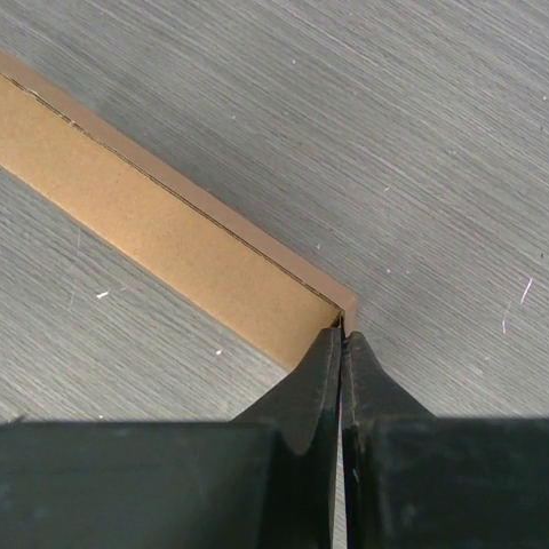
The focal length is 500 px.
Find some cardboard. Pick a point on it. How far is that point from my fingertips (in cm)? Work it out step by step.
Where the fingertips would meet: pixel (338, 340), depth ≈ 14.9 cm
Cardboard: pixel (241, 277), depth ≈ 16.3 cm
Ahead = object depth - fingertip depth = 16.3 - 14.9 = 1.4 cm
Right of the fingertips ≈ -3.2 cm
Down from the fingertips ≈ -1.9 cm
Straight-line distance = sqrt(ahead^2 + right^2 + down^2) = sqrt(1.4^2 + (-3.2)^2 + (-1.9)^2) = 4.0 cm
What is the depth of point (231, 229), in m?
0.17
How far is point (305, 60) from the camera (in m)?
0.32
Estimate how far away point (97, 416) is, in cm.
28.8
